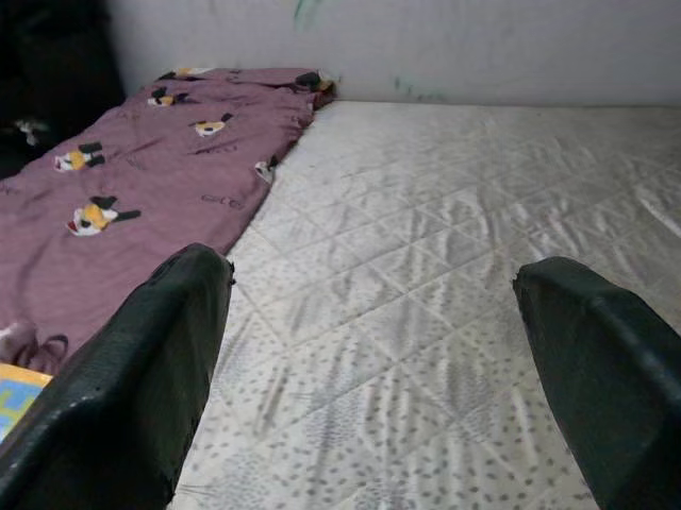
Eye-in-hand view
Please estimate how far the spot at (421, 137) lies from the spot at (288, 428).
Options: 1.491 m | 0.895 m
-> 0.895 m
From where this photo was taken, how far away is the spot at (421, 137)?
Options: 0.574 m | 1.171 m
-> 1.171 m
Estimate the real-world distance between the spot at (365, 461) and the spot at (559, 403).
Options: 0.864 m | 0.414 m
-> 0.414 m
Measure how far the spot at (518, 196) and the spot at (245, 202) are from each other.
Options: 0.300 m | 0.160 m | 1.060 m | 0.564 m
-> 0.564 m
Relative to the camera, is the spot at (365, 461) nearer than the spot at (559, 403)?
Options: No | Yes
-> No
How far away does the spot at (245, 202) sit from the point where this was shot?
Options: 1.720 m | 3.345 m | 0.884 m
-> 0.884 m
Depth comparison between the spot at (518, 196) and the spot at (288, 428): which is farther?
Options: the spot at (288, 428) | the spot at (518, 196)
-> the spot at (518, 196)
